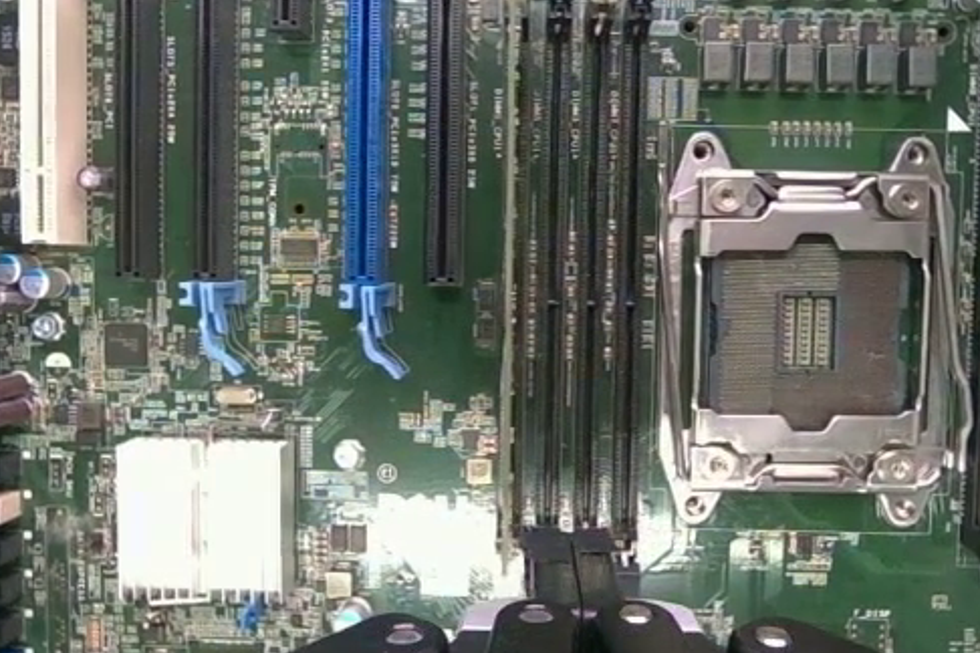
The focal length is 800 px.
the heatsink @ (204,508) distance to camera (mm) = 205
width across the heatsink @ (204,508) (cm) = 4.5
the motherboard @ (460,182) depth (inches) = 8.2
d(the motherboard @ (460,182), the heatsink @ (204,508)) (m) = 0.108
